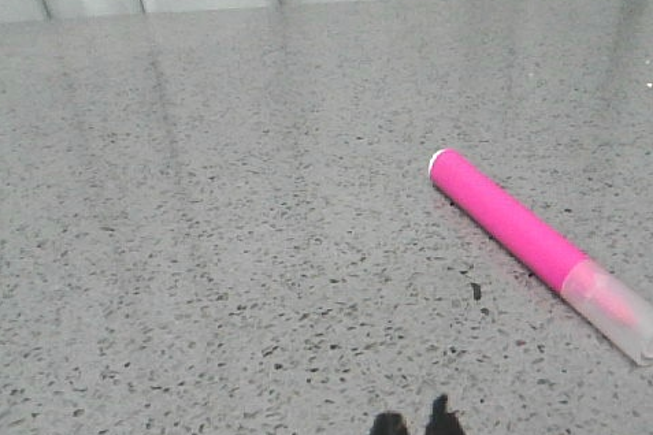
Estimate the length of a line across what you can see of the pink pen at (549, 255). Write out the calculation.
Actual size ≈ 1.5 cm
Edge pixels: (536, 273), (564, 238)
Apparent size = sqrt((564 - 536)^2 + (273 - 238)^2) = 45 px
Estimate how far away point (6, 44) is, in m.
0.487
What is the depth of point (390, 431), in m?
0.103
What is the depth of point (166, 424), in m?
0.179
